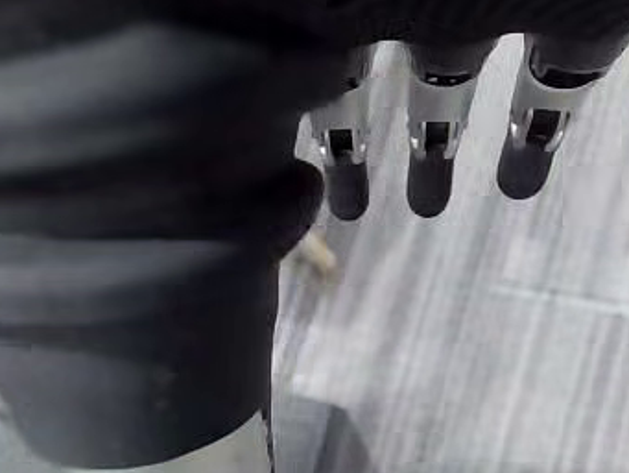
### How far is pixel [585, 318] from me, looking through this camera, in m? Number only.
0.537

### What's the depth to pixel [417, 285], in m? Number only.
0.639

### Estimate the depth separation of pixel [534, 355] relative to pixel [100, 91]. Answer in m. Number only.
0.495

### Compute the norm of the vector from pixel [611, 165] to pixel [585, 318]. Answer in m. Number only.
0.173

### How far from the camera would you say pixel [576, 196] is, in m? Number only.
0.596

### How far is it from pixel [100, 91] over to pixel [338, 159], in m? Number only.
0.121

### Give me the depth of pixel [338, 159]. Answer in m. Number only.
0.167

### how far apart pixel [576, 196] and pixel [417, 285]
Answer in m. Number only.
0.196

